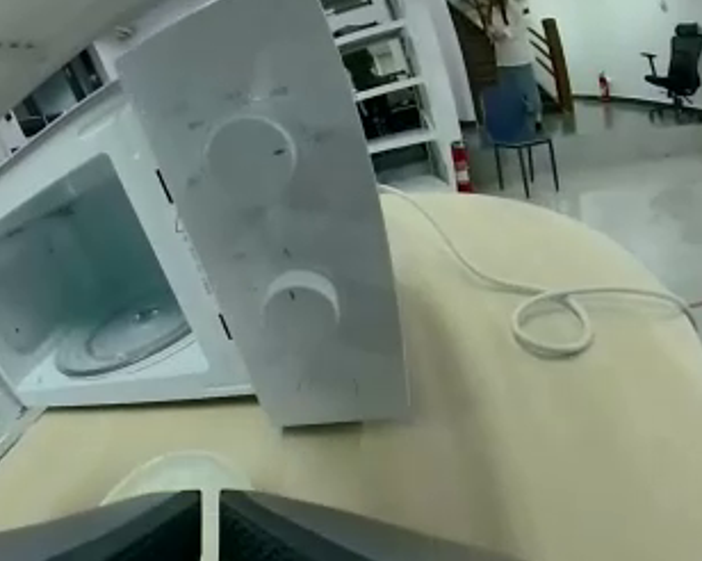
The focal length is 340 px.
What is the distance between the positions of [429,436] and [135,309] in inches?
15.58

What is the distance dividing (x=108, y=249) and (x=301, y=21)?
0.50m

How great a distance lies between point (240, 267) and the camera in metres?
0.18

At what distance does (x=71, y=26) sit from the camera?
2.41m

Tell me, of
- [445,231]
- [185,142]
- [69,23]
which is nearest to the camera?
[185,142]

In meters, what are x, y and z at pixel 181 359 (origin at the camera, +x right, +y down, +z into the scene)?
(-0.148, 0.070, 0.278)

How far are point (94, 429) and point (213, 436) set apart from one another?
0.504ft

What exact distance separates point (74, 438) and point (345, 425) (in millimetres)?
285

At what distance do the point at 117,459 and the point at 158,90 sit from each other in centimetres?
29.5

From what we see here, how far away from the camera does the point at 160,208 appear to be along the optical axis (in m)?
0.19

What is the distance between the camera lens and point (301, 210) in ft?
0.52

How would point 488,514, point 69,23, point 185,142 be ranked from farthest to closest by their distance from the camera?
point 69,23 > point 488,514 > point 185,142

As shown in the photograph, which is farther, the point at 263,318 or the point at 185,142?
the point at 263,318

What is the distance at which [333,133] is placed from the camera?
0.15 m

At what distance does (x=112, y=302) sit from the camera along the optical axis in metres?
0.46

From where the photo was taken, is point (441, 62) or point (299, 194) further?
point (441, 62)

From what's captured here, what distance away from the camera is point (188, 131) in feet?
0.47

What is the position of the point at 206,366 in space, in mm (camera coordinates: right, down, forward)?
(-114, 70, 258)

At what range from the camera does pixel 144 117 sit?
13.9 centimetres

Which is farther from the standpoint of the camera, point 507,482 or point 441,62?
point 441,62

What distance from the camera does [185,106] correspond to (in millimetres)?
138

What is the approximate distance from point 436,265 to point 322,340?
299 mm

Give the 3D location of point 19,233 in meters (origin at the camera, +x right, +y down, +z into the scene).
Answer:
(-0.436, -0.081, 0.327)
